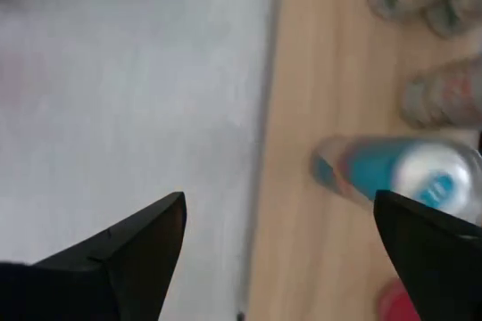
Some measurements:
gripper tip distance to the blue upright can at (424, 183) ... 3.4 inches.
